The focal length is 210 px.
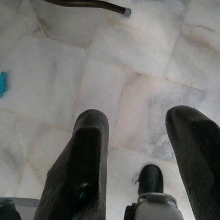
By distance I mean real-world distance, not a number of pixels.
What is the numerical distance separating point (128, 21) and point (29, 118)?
0.477 metres

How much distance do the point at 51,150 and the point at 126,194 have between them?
282 mm

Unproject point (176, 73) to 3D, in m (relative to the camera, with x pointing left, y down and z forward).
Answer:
(-0.215, -0.119, 0.663)

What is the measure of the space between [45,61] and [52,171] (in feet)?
2.413

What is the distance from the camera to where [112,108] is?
0.674m

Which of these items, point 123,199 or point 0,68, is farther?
point 0,68

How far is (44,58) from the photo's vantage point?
2.433 ft

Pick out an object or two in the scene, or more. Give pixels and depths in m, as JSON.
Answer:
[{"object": "floor", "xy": [195, 49], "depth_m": 0.667}]

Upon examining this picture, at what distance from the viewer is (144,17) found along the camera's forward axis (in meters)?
0.709

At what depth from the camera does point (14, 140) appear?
0.709 meters

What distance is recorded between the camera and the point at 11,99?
73.5cm

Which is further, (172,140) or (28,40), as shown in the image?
(28,40)

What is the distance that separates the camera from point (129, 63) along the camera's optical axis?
68.9cm

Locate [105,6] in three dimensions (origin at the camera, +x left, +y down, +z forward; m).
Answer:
(0.013, -0.324, 0.648)

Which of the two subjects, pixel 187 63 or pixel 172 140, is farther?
pixel 187 63

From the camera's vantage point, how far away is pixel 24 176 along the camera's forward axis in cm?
68.5

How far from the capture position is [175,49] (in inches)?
26.61

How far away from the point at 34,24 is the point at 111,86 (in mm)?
384
